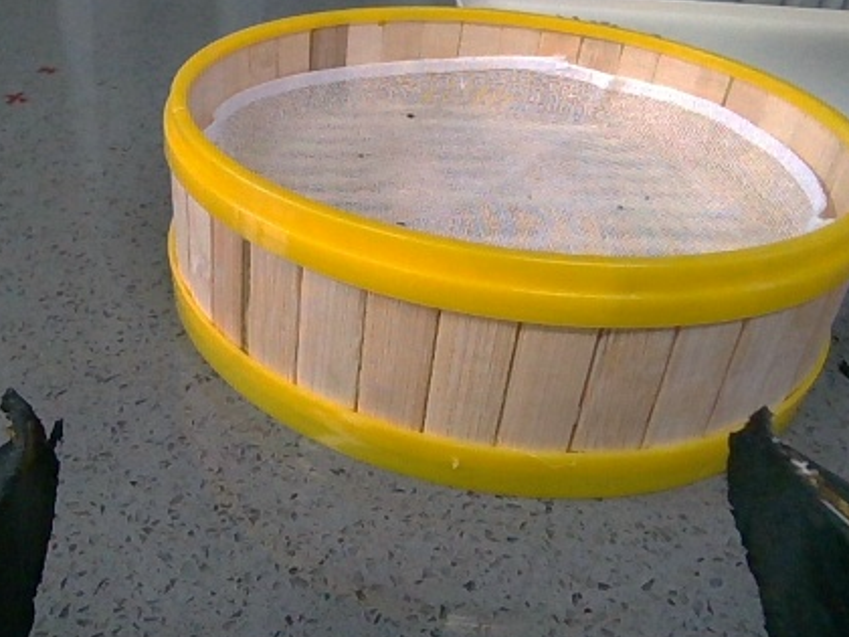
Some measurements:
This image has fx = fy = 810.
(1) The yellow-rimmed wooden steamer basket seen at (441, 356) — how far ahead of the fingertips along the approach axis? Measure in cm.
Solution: 7.5 centimeters
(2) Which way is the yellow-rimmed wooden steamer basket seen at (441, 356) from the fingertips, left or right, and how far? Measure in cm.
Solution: right 2.1 centimeters
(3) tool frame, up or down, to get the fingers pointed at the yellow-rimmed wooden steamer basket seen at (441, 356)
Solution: down
